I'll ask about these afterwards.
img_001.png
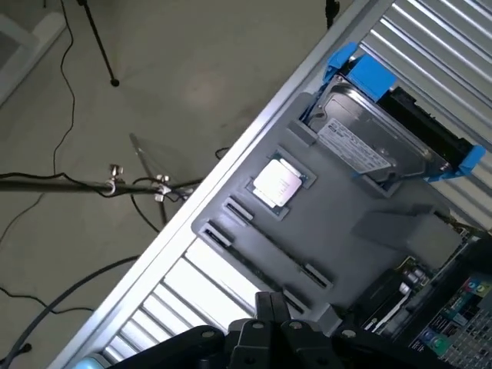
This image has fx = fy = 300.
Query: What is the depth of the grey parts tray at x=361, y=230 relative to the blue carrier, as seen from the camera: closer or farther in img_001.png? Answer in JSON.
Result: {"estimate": "farther"}
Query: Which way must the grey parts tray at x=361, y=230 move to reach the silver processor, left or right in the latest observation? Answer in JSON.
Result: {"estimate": "left"}
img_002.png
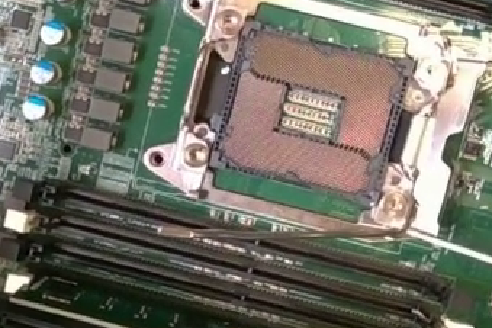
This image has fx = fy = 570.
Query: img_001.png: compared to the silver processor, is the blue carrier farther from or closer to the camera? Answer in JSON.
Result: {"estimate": "closer"}
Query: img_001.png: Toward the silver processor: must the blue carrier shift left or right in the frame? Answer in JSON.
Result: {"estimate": "left"}
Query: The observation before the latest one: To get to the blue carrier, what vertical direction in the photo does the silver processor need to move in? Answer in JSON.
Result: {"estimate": "up"}
